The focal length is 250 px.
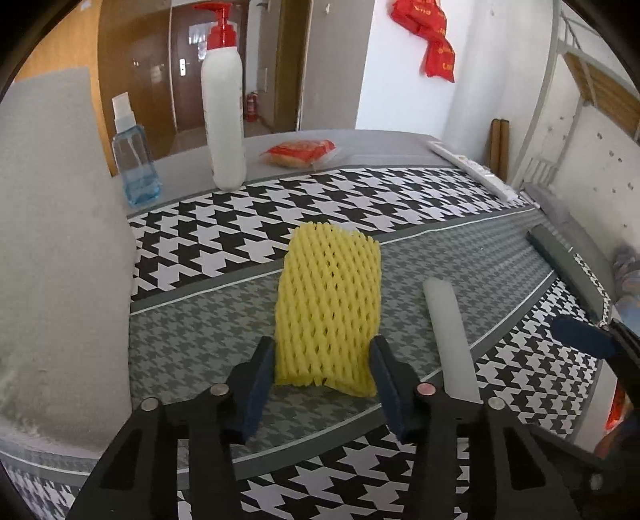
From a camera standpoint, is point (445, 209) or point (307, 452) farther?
point (445, 209)

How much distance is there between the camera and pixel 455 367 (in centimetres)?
11.9

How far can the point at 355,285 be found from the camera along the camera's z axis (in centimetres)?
13.3

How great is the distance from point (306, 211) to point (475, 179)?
1.010 feet

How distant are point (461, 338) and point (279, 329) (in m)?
0.109

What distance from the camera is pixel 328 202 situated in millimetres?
225

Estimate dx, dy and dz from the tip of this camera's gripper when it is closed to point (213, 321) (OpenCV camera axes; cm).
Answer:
(-6.4, -0.9, 0.5)

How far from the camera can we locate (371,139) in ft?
1.223

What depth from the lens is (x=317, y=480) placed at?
86 mm

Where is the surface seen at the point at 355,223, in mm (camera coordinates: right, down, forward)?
(28, -46, 206)

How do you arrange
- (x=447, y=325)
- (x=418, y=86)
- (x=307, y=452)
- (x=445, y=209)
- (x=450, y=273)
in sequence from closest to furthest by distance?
(x=307, y=452) < (x=447, y=325) < (x=450, y=273) < (x=445, y=209) < (x=418, y=86)

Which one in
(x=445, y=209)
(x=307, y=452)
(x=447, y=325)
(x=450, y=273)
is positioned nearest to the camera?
(x=307, y=452)

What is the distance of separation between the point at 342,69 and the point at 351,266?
4.820 feet

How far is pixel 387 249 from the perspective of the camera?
188 millimetres

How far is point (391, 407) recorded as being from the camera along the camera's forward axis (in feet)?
0.243

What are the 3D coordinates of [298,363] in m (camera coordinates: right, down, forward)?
(-0.011, 0.039, 0.106)

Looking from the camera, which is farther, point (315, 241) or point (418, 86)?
point (418, 86)

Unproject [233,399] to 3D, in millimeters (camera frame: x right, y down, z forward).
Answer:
(-29, 40, 71)

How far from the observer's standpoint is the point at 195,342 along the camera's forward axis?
126 millimetres

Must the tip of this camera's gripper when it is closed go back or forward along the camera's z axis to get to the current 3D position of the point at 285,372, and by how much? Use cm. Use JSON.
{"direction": "back", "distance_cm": 2.4}

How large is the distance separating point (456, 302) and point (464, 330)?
0.021 meters

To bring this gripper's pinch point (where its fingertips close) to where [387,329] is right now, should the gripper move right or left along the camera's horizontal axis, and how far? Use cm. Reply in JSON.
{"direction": "right", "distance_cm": 4.0}

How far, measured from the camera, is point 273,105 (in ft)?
7.216

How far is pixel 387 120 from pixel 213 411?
4.921 ft

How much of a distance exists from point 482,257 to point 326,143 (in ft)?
0.709

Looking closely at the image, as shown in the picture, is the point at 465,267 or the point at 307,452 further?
the point at 465,267

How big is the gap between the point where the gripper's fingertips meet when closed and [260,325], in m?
0.036
